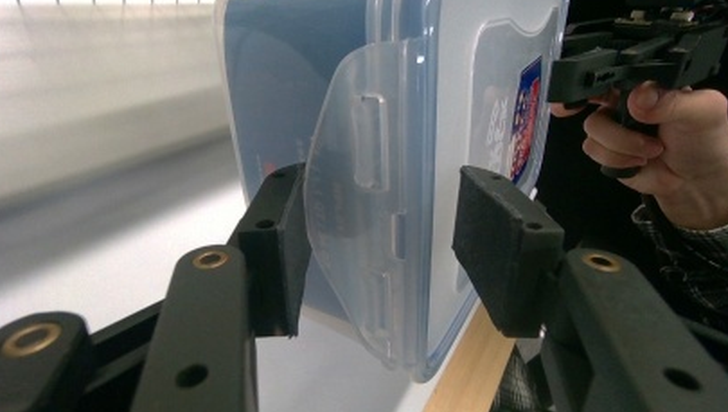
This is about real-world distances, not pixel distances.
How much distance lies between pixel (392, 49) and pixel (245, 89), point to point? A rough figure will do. 7 cm
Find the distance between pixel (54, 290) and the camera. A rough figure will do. 20 cm
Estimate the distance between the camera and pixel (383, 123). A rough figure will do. 11 cm
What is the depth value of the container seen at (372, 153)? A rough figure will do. 11 cm
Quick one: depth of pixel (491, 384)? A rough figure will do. 32 cm
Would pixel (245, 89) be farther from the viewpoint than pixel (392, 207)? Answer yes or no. Yes
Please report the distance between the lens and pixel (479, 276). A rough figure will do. 10 cm
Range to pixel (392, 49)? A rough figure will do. 10 cm
